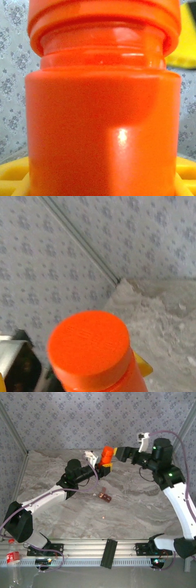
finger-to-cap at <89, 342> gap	4 cm
